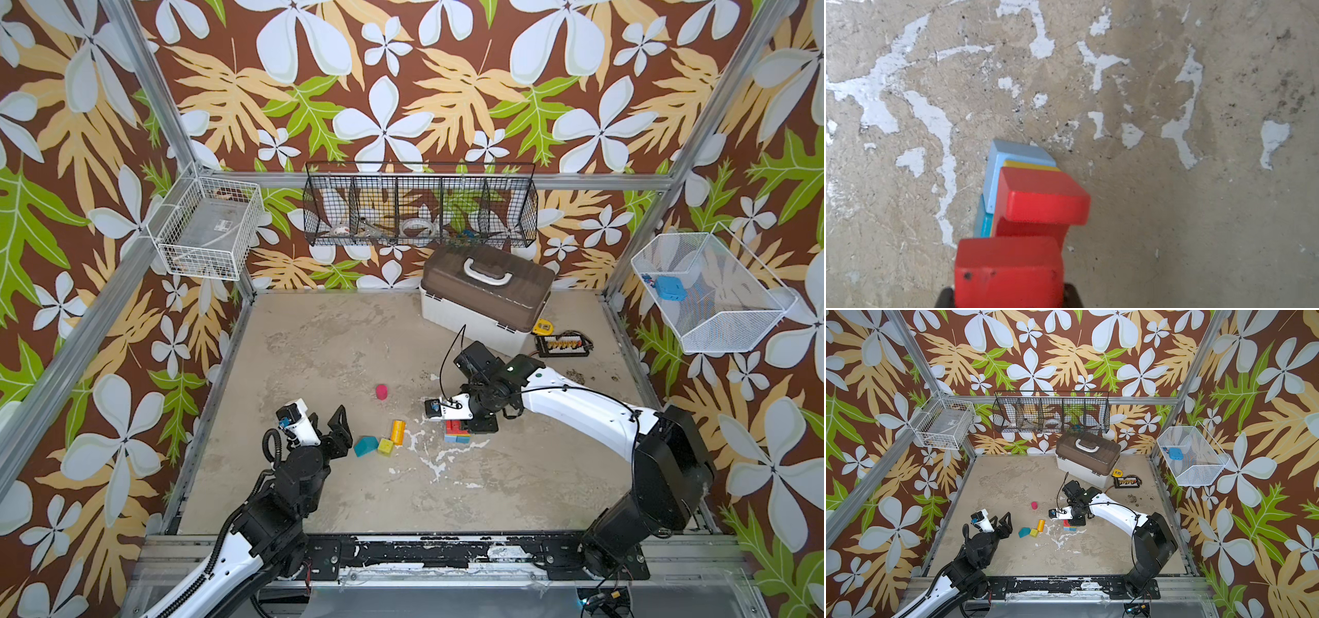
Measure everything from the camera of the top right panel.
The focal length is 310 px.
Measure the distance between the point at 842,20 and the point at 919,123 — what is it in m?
0.061

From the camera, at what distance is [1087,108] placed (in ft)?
0.606

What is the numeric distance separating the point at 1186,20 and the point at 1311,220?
0.544ft

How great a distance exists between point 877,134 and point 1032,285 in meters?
0.119

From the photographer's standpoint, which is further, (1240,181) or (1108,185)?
(1240,181)

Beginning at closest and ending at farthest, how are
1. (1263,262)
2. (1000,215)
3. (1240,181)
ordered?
(1000,215)
(1240,181)
(1263,262)

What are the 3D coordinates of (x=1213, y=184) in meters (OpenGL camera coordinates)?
(0.086, -0.017, -0.227)

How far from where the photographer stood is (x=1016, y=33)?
16.0 cm

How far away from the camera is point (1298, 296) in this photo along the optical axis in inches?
10.91

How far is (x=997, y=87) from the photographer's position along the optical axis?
16.3 centimetres

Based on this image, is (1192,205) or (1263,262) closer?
(1192,205)

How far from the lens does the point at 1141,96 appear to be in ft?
0.639

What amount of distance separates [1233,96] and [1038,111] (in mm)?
123

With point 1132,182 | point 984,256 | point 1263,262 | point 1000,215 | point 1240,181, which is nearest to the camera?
point 984,256

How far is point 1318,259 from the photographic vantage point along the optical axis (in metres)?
0.275

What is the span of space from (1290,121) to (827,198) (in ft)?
0.939

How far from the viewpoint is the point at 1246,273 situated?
0.837ft

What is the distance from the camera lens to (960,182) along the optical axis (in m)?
0.168

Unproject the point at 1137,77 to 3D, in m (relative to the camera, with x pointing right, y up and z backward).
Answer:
(0.035, 0.042, -0.191)

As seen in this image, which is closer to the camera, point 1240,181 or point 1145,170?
point 1145,170

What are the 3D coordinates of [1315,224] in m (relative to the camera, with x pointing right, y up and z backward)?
(0.163, -0.045, -0.265)

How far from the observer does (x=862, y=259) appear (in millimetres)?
158

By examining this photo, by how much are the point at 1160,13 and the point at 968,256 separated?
0.540 feet
